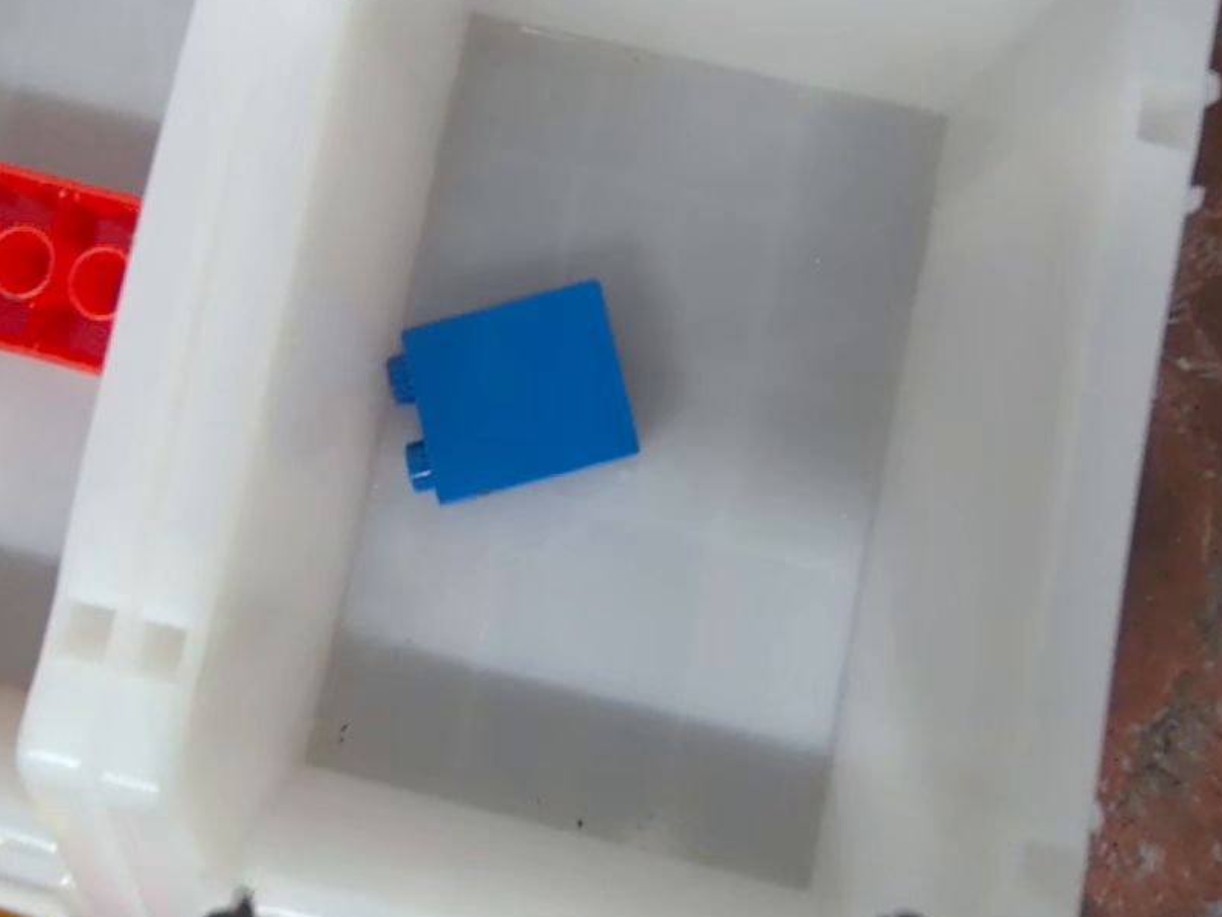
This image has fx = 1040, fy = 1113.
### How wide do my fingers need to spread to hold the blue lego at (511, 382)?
3.8 cm

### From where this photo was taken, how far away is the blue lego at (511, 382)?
19.4 cm

